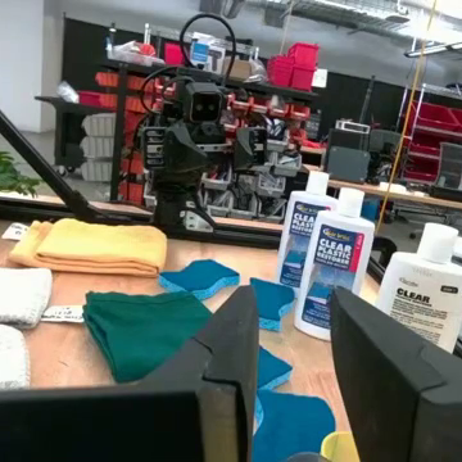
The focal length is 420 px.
[request] The gripper needs to line up with the green cloth at pixel (x=141, y=326); what side-to-side move does that take? I need it in inches.
[reply] 5.0 left
[request] Find how much the green cloth at pixel (x=141, y=326) is above or below the end effector axis, per the wrist camera. I need it in inches.
[reply] 6.9 down
[request] How far must you still advance to be level with the green cloth at pixel (x=141, y=326)? I need it in inches. Leave out the unit.
[reply] 10.3
